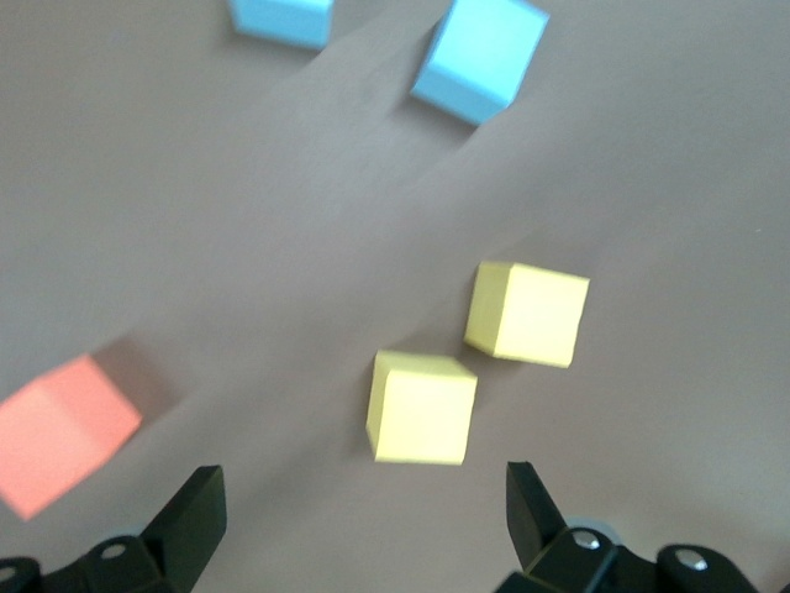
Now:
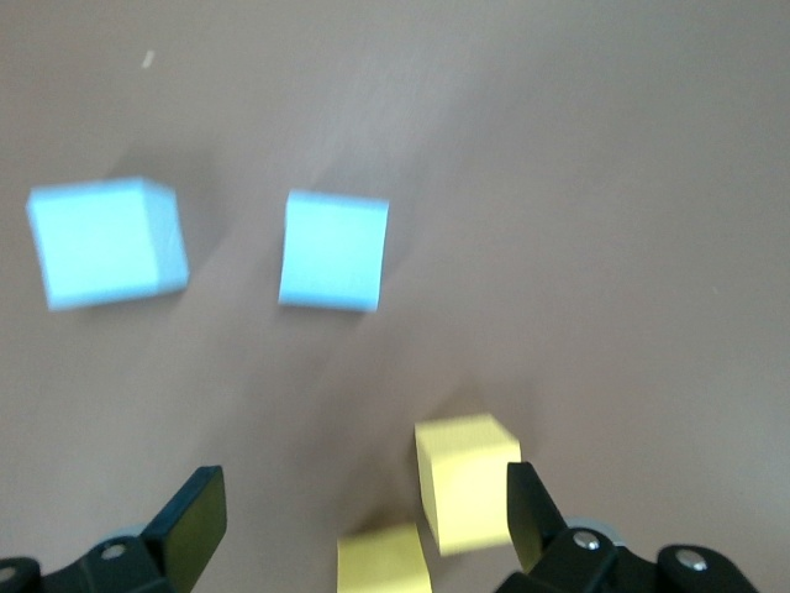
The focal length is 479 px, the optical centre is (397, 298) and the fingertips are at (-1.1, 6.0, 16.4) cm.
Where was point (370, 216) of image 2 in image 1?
[529, 22]
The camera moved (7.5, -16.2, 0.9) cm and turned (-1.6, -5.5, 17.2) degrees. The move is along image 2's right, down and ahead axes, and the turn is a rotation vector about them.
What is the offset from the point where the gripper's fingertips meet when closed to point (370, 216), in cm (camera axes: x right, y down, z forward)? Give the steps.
Same point in image 1: (529, 22)
Lens distortion: small
Corrected for the turn = (529, 22) rotated by (1.6, 5.5, -17.2) degrees = (487, -38)
Shift in y = -38 - 216 = -254 px
Pixels from centre = -38 - 298 = -336 px
Depth = (focal length · move down - pixels from centre · move ahead) / shift = (479 · (-16.2) - (-336) · 0.9) / (-254) = (-7759.8 - (-302.4)) / (-254) = -7457.4 / (-254) = 29.4 cm
Right of the camera = (x - centre x) · depth / focal length = (370 - 397) · 29.4 / 479 = -1.7 cm
Down from the camera = (y - centre y) · depth / focal length = (216 - 298) · 29.4 / 479 = -5.0 cm
Offset = (right, down, depth) - fingertips = (-1.7, -5.0, 29.4) - (-1.1, 6.0, 16.4) = (-0.6, -11.0, 13.0) cm
Between the fingers? no
